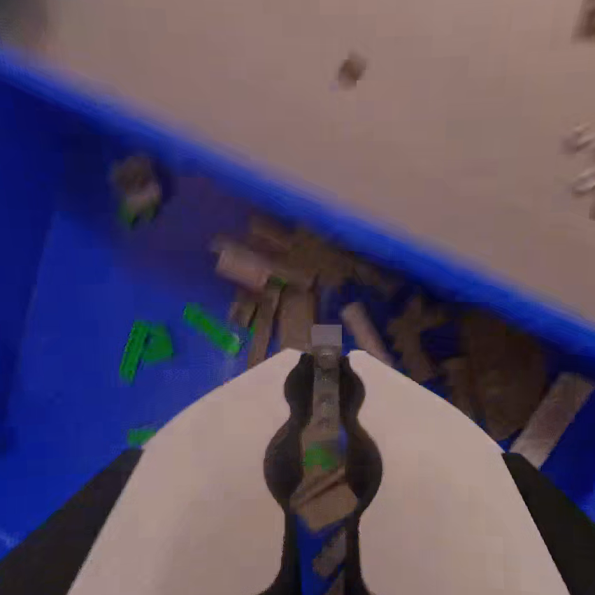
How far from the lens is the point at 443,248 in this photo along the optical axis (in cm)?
25.2

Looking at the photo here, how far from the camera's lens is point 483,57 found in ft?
0.785

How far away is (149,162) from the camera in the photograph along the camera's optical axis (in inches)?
10.47

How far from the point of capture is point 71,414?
0.301m

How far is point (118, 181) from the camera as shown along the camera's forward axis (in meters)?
0.269

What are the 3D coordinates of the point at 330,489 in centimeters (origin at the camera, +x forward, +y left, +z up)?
(26.9, -1.8, -9.9)

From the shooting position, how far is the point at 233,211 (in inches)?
10.49

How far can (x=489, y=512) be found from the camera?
0.253 ft

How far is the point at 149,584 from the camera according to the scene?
0.219 feet

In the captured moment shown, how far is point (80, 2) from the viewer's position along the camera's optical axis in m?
0.271
